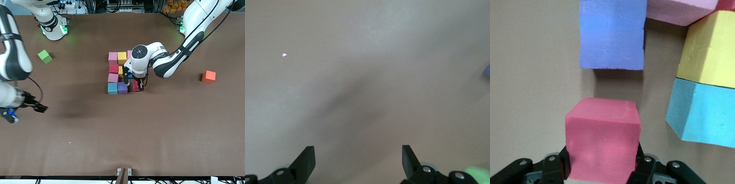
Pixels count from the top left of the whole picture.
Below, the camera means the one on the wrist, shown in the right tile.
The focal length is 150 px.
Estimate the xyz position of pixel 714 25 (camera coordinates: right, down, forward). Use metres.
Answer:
(0.086, -0.058, 0.126)

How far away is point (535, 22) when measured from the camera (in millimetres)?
187

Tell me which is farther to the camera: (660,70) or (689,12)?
(660,70)

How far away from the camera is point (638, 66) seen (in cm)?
13.6

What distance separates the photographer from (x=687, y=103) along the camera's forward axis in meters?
0.148

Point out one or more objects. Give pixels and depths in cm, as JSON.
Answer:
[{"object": "red cube", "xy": [602, 142], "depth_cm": 11.8}]

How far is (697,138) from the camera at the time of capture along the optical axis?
14.7cm

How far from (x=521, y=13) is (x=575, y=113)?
0.159 m

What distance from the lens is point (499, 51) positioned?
198 mm

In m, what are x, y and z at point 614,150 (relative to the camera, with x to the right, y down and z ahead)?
(0.001, 0.045, 0.119)

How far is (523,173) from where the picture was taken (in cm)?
9.8

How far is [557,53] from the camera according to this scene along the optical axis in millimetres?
194

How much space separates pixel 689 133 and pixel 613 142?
81 mm

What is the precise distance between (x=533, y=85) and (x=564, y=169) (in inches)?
5.28

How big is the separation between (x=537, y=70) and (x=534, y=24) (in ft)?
0.194

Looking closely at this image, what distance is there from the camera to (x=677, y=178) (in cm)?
9.4

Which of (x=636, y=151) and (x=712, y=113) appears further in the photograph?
(x=712, y=113)

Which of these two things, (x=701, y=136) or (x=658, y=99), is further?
(x=658, y=99)
